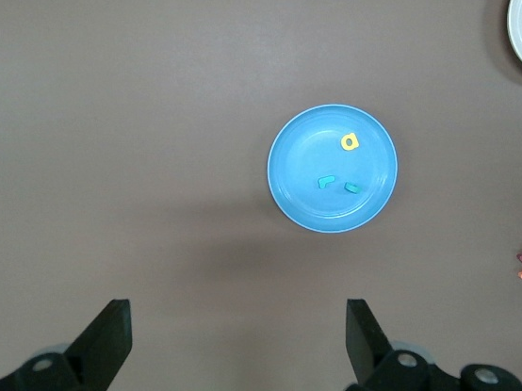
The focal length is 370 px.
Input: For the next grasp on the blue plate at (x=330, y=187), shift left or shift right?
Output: Right
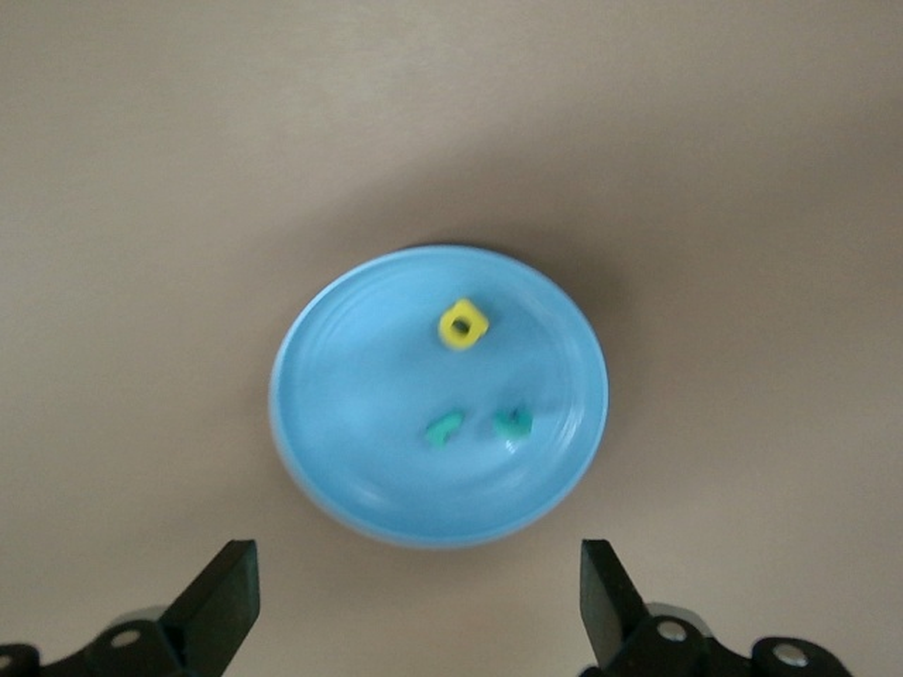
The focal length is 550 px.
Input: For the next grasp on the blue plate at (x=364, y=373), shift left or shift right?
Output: Left
